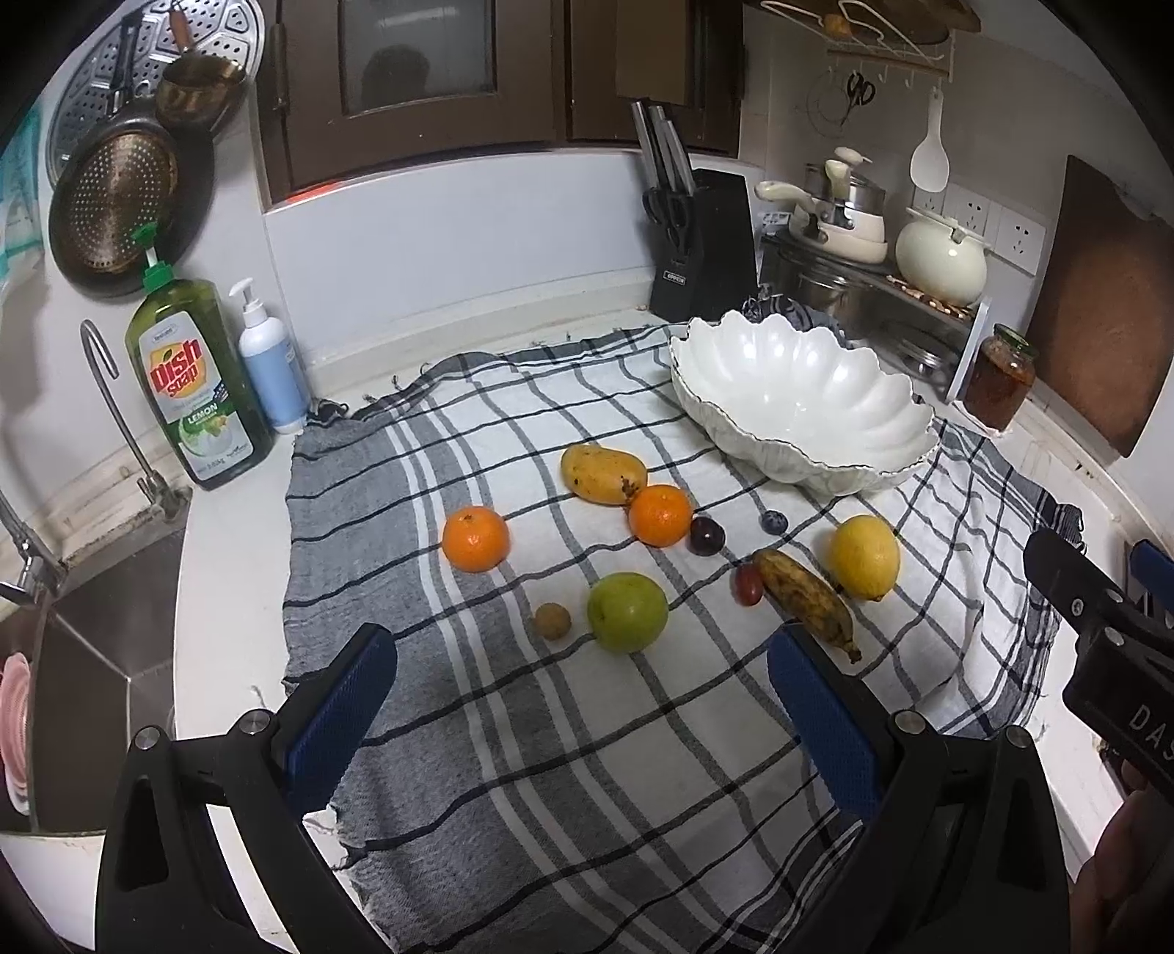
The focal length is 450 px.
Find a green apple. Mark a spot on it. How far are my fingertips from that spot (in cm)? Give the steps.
Where the fingertips would meet: pixel (580, 616), depth: about 13.1 cm
Green apple: pixel (625, 604), depth: about 24.8 cm
Ahead = object depth - fingertip depth = 24.8 - 13.1 = 11.7 cm
Right of the fingertips: about 2.5 cm
Down from the fingertips: about 2.4 cm
Straight-line distance = sqrt(ahead^2 + right^2 + down^2) = sqrt(11.7^2 + 2.5^2 + 2.4^2) = 12.2 cm
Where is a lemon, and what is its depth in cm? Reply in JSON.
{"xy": [866, 555], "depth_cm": 26.3}
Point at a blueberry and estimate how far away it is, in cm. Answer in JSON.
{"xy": [772, 521], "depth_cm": 32.9}
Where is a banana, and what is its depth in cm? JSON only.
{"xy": [792, 584], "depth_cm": 27.3}
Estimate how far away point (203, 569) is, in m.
0.306
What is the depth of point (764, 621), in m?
0.280
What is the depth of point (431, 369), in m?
0.488
